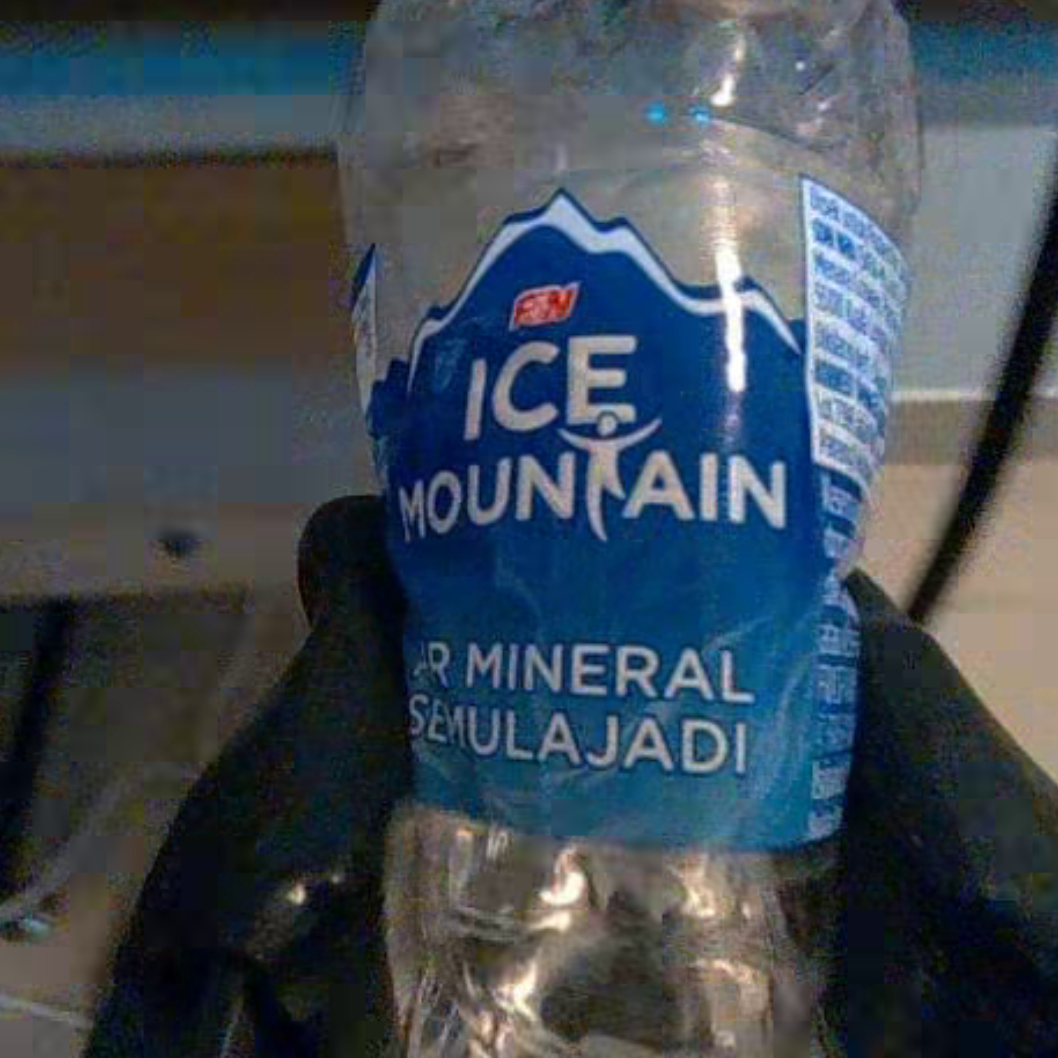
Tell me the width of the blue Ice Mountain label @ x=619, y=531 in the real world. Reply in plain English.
The breadth of the blue Ice Mountain label @ x=619, y=531 is about 34 mm.

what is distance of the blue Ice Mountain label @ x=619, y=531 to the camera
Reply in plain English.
From the viewpoint of this photo, the blue Ice Mountain label @ x=619, y=531 is 60 mm away.

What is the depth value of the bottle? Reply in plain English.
In this image, the depth of the bottle is roughly 65 mm.

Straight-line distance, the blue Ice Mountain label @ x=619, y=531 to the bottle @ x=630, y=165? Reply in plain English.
The Euclidean distance from the blue Ice Mountain label @ x=619, y=531 to the bottle @ x=630, y=165 measures 26 mm.

